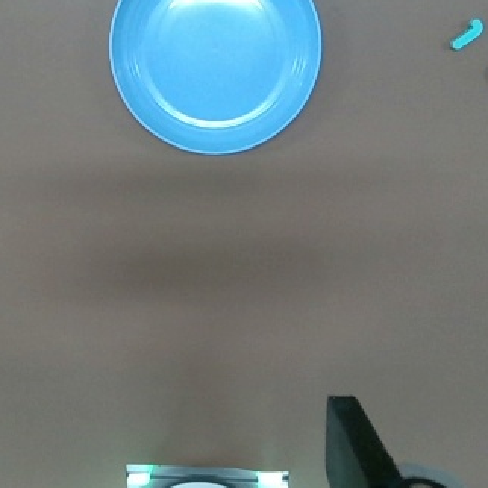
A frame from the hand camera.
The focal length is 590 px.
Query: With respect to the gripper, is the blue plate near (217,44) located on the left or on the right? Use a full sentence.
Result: To bring the tool in line with the blue plate, nudge it right.
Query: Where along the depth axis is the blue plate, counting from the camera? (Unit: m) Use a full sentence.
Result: From the viewpoint of this photo, the blue plate is 0.564 meters away.
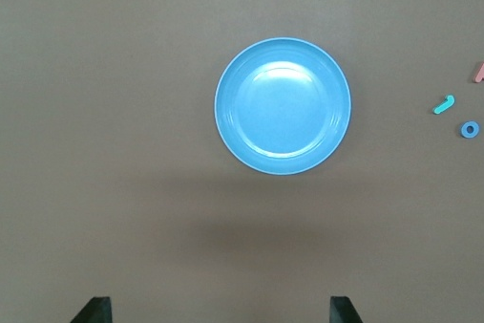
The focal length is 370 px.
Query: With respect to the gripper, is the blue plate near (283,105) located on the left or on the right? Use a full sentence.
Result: To bring the tool in line with the blue plate, nudge it right.
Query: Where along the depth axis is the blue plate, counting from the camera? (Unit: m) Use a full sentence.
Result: From the viewpoint of this photo, the blue plate is 0.556 meters away.
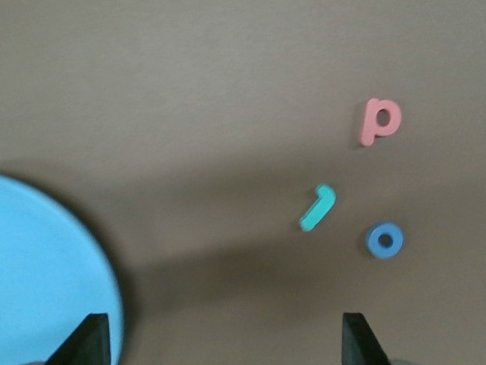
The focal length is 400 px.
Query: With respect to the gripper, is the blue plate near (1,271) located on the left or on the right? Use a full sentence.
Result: To bring the tool in line with the blue plate near (1,271), nudge it left.
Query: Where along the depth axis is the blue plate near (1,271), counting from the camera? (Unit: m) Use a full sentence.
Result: From the viewpoint of this photo, the blue plate near (1,271) is 0.271 meters away.
